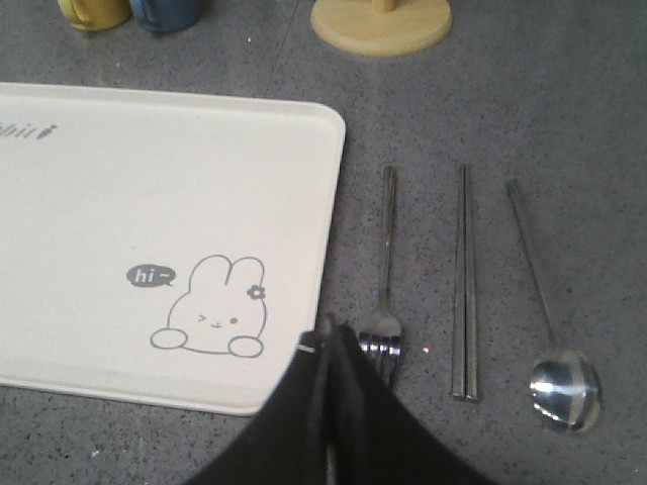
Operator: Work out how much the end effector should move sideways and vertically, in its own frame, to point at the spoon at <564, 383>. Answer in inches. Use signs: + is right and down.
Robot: [5.1, 4.1]
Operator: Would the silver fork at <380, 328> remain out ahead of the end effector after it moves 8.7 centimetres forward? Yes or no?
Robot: Yes
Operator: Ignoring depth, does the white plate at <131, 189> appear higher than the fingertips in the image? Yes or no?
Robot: Yes
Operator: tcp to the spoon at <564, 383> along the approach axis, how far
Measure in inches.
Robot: 5.2
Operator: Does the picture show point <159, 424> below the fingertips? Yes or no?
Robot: Yes
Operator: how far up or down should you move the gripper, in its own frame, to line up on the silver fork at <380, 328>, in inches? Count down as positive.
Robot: 3.5
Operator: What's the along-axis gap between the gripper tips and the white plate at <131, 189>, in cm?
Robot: 26.2
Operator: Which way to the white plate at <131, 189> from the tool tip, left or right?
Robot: left
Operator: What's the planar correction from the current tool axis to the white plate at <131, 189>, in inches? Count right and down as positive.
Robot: [-5.7, 1.2]
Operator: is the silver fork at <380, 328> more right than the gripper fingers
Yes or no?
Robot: Yes
